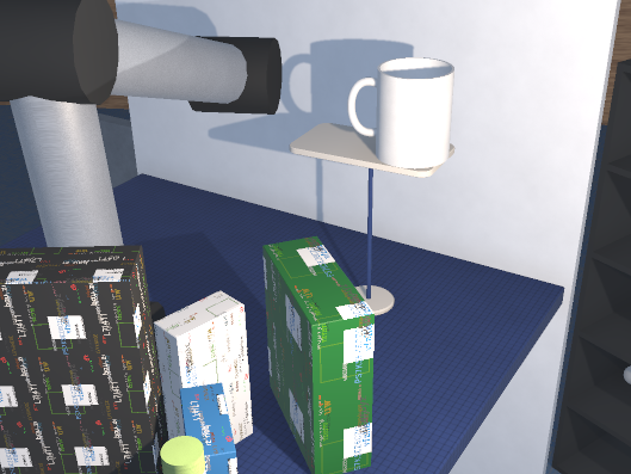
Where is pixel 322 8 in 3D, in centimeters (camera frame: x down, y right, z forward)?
(-33.6, 1.0, 121.6)

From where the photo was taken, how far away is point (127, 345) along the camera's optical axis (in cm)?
66.4

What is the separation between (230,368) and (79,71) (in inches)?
13.94

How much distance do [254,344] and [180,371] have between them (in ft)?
0.890

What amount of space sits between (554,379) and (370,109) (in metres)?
0.499

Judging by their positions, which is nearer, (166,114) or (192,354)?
(192,354)

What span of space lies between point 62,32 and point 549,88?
670 mm

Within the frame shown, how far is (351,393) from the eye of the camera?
82.0cm

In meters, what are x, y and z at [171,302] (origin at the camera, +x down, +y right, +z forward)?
(0.094, -0.206, 1.169)

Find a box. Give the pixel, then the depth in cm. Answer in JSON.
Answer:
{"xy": [217, 445], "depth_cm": 66.5}

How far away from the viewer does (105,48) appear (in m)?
0.706

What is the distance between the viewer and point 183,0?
135.0 centimetres

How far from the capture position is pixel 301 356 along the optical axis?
0.824 meters

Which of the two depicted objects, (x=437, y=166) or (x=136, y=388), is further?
(x=437, y=166)

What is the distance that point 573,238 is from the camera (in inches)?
45.37

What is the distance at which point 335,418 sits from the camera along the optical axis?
82.8 cm

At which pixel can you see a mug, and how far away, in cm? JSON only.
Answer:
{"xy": [409, 111], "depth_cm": 94.9}

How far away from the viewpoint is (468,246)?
1.250 metres

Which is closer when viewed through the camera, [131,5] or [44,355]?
[44,355]
